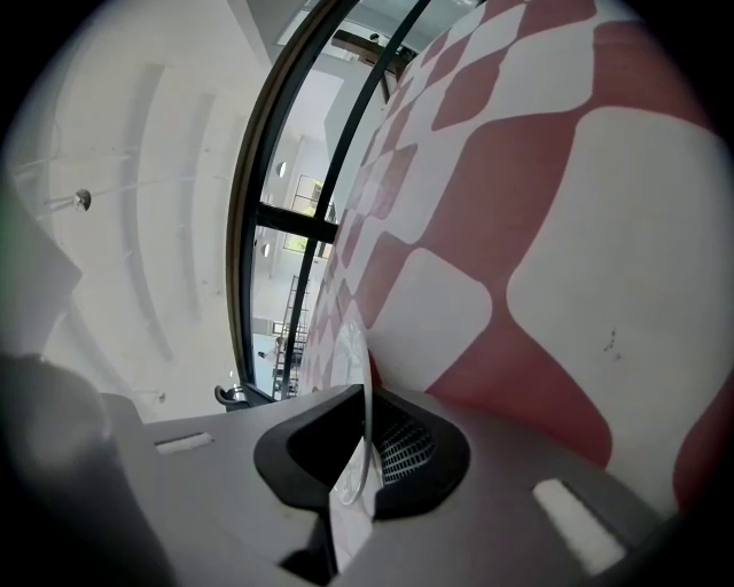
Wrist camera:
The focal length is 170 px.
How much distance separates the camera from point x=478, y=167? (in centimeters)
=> 6.7 cm
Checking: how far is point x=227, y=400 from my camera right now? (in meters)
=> 0.582 m
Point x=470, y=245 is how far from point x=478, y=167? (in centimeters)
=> 4.3 cm
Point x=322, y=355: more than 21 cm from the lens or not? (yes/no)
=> Yes
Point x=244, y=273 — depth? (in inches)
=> 17.6 in
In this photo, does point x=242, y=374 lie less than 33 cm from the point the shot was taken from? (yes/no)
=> No
